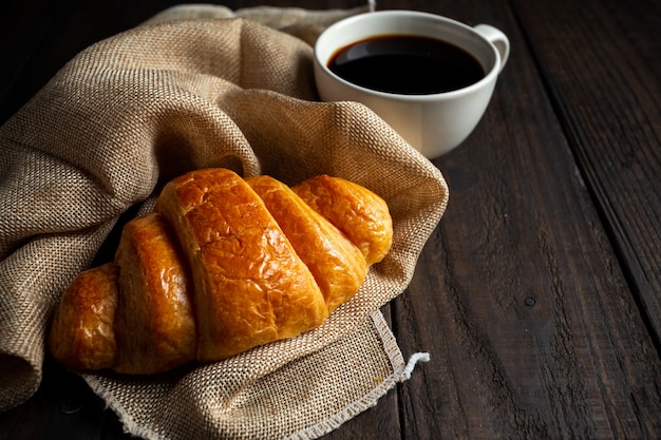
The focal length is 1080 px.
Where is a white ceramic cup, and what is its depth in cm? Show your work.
Location: (416, 110)
Edges: (315, 51), (490, 95)
Span in pixels = √((490 − 315)² + (95 − 51)²) = 180 px
Physical span ≈ 9.1 cm
Depth = focal length × physical span ÷ span in pixels = 1080 × 9.1 ÷ 180 = 54.6 cm
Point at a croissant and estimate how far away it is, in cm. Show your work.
Location: (221, 270)
Edges: (46, 340), (385, 207)
Span in pixels = √((385 − 46)² + (340 − 207)²) = 364 px
Physical span ≈ 15.1 cm
Depth = focal length × physical span ÷ span in pixels = 1080 × 15.1 ÷ 364 = 44.8 cm
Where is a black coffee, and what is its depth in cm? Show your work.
Location: (407, 64)
Edges: (329, 61), (483, 70)
Span in pixels = √((483 − 329)² + (70 − 61)²) = 154 px
Physical span ≈ 8.0 cm
Depth = focal length × physical span ÷ span in pixels = 1080 × 8.0 ÷ 154 = 56.1 cm
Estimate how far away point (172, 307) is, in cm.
43.7
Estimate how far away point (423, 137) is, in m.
0.539
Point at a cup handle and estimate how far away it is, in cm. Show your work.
Location: (495, 40)
Edges: (483, 24), (508, 57)
Span in pixels = √((508 − 483)² + (57 − 24)²) = 41 px
Physical span ≈ 2.2 cm
Depth = focal length × physical span ÷ span in pixels = 1080 × 2.2 ÷ 41 = 58.0 cm
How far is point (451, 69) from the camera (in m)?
0.560
